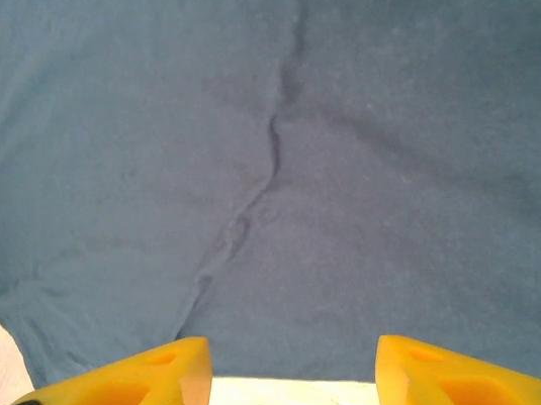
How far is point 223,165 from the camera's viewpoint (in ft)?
0.77

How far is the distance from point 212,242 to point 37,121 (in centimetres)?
19.8

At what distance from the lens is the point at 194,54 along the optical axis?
8.82 inches

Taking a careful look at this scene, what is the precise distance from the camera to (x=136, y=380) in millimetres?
71

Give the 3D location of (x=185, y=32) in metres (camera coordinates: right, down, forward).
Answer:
(-0.047, -0.095, 0.223)

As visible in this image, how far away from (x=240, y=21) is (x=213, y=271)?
0.15 m

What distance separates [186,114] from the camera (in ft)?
0.79

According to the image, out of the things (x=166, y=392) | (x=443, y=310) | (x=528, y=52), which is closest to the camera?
(x=166, y=392)

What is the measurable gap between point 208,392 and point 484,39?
151mm

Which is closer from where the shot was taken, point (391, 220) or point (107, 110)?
point (391, 220)

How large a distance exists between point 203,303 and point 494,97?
0.21 metres

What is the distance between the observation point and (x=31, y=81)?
0.32 meters

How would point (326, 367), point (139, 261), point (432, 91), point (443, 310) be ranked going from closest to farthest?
point (432, 91) < point (443, 310) < point (326, 367) < point (139, 261)

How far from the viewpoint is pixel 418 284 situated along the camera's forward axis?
186 mm

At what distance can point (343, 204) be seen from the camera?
197mm

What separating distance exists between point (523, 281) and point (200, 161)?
179 millimetres

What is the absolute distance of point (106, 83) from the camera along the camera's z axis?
0.27 m

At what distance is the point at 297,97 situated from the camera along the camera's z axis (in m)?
0.20

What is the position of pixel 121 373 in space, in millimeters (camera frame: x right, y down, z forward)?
(-27, 31, 73)

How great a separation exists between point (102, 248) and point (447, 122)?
280mm

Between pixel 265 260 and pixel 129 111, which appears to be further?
pixel 129 111

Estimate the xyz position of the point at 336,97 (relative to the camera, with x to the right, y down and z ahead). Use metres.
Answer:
(0.031, -0.049, 0.185)
